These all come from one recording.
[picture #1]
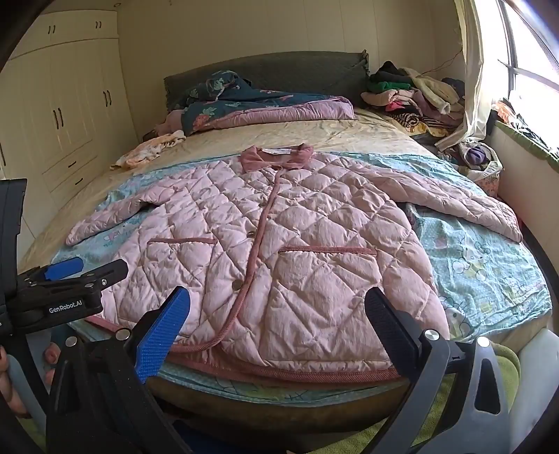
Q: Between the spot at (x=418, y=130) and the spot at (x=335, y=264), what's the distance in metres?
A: approx. 1.7 metres
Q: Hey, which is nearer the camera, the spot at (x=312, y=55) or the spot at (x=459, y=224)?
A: the spot at (x=459, y=224)
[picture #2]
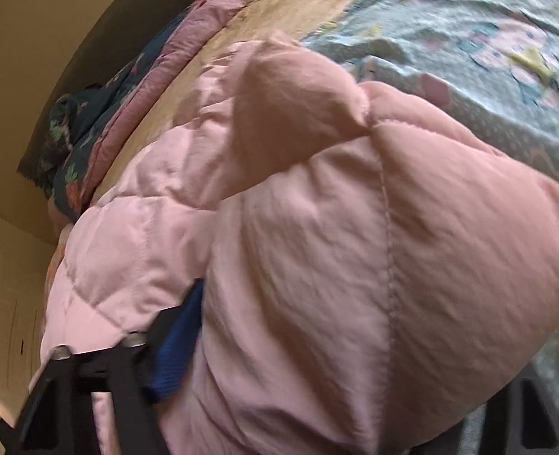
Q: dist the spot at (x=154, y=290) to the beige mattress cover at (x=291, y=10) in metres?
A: approx. 0.5 metres
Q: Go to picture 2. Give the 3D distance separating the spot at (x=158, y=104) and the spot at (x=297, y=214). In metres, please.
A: approx. 0.9 metres
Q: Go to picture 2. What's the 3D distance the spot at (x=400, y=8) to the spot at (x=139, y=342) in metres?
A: approx. 0.4 metres
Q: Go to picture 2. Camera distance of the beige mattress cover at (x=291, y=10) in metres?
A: approx. 0.4 metres
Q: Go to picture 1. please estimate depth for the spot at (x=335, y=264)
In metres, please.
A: approx. 0.3 metres
